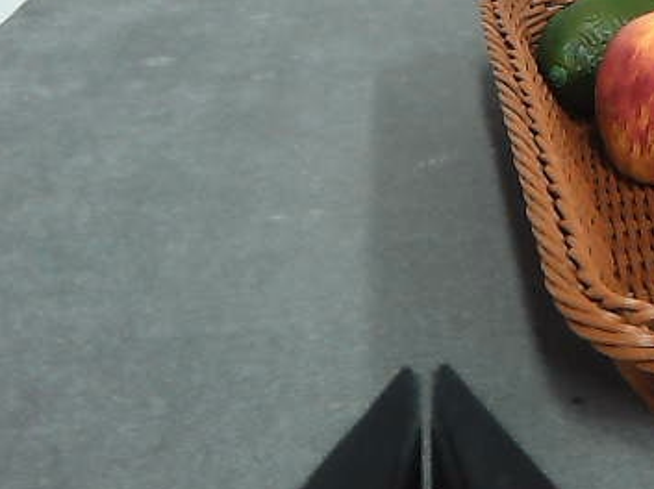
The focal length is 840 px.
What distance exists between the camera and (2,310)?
0.353 metres

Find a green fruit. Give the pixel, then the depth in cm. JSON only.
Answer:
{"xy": [597, 37], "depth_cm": 37.0}

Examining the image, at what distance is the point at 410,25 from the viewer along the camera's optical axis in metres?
0.551

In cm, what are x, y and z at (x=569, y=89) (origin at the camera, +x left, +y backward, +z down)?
(-11.3, -38.1, -7.2)

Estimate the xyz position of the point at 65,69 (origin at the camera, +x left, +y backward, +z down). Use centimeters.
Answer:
(16.3, -55.0, -11.1)

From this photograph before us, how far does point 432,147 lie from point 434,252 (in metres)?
0.087

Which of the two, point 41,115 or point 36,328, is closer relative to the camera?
point 36,328

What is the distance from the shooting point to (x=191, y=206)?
0.399 meters

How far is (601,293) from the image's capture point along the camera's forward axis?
0.737 feet

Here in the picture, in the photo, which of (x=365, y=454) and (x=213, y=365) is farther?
(x=213, y=365)

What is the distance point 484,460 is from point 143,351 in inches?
9.65

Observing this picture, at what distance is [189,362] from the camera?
314 mm

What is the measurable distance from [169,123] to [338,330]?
0.672 ft

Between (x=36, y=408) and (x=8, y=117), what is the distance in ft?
0.802

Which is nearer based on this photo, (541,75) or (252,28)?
(541,75)

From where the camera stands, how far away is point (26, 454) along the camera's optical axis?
11.41 inches

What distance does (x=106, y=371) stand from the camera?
317 mm

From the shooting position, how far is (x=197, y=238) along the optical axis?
1.237 feet
